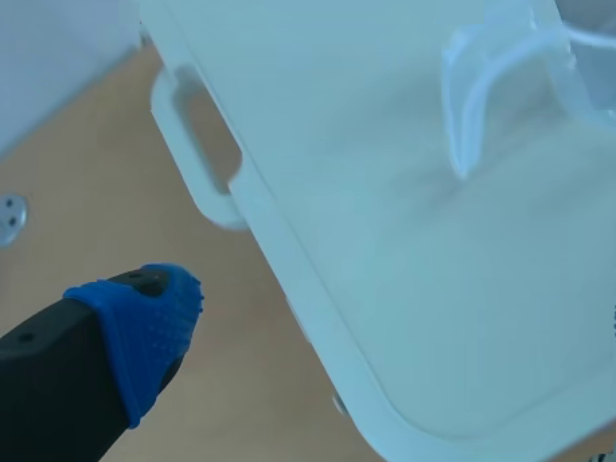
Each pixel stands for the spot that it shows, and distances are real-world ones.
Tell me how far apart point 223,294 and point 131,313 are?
49.1cm

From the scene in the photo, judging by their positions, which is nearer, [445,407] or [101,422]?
[101,422]

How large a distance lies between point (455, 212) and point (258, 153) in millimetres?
122

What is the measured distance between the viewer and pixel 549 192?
25.2 cm

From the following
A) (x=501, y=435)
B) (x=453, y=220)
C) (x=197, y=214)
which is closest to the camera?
(x=501, y=435)

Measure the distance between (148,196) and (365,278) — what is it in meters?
0.45

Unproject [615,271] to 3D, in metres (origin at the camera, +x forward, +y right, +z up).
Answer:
(0.228, 0.140, -0.018)

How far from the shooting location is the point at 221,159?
0.34 metres

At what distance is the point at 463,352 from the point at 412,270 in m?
0.05

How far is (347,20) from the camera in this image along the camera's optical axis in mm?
333

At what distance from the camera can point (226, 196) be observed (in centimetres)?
32.9

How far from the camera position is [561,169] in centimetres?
25.4

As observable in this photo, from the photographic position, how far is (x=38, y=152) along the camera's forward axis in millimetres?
762

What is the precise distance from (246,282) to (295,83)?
0.937ft

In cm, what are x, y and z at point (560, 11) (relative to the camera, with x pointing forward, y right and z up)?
(22.1, 10.7, 9.4)

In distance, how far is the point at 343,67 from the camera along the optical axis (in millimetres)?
322

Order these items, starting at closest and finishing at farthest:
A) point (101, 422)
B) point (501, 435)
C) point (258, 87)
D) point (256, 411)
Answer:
point (101, 422)
point (501, 435)
point (258, 87)
point (256, 411)

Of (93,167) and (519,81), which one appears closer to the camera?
(519,81)

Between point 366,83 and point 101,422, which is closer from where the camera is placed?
point 101,422

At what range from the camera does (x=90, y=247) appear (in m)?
0.67

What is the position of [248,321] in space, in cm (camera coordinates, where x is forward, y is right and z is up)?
(55.4, -6.1, -9.5)

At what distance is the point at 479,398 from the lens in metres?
0.23
